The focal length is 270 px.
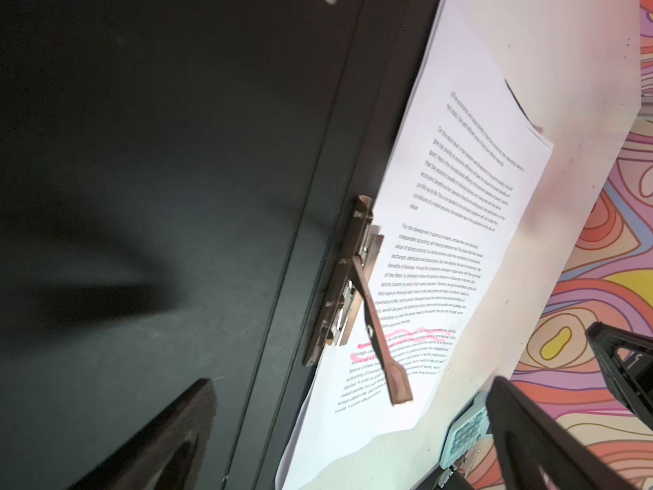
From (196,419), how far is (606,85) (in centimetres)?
53.4

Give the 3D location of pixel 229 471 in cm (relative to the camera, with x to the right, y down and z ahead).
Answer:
(-5.5, 12.1, 16.3)

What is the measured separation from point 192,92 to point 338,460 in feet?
0.921

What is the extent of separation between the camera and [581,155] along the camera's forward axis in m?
0.371

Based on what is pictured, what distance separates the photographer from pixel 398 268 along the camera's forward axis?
18.9 cm

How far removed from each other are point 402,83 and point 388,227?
0.242 feet

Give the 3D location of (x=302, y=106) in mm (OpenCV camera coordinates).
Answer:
(-9, -52, 111)

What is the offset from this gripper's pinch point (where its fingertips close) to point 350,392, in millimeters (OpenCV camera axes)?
(13, 57, 117)

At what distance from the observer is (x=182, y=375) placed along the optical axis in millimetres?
124

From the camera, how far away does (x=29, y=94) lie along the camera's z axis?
0.072 meters

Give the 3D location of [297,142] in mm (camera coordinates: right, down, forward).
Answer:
(-12, -40, 115)

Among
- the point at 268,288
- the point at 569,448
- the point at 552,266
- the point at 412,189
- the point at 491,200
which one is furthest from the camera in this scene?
the point at 552,266

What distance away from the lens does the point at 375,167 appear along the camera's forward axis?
146 mm

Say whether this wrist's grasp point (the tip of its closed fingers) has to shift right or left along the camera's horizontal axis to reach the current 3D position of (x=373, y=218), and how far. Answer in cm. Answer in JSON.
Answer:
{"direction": "right", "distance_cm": 2.1}

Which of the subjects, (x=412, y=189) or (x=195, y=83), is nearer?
(x=195, y=83)

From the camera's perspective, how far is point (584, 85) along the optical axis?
11.35 inches

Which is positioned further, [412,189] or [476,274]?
[476,274]

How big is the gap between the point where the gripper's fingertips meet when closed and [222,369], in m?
0.068

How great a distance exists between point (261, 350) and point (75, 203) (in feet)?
0.312

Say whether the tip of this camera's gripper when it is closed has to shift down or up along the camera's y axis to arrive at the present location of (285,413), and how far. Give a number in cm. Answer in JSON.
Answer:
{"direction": "down", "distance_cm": 4.9}

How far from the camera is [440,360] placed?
297 millimetres

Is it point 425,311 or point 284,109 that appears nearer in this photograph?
point 284,109

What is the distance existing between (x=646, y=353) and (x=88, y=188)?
37.8cm

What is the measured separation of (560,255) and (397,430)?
0.476m

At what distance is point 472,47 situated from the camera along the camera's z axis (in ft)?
0.508

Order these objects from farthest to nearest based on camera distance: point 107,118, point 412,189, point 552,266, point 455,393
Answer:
point 552,266 → point 455,393 → point 412,189 → point 107,118

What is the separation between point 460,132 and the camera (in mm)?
177
